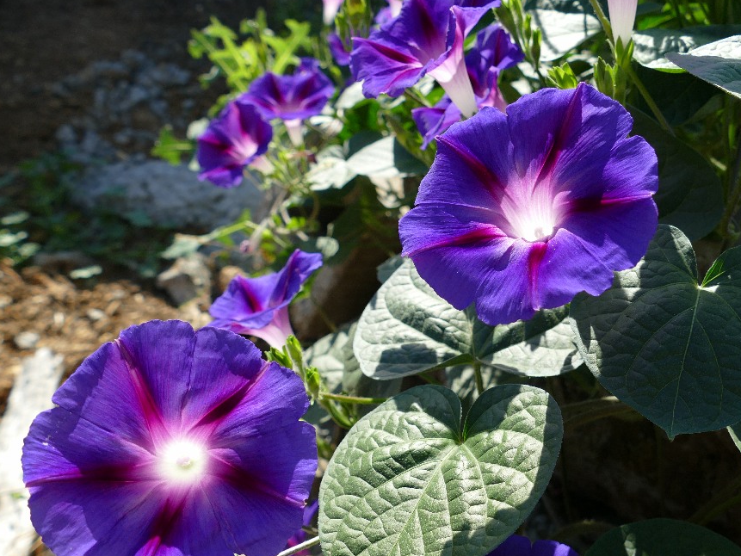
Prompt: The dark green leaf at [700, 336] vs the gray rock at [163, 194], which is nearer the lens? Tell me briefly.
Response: The dark green leaf is closer to the camera.

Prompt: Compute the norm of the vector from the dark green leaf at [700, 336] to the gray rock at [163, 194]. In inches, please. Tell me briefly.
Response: Just about 28.2 in.

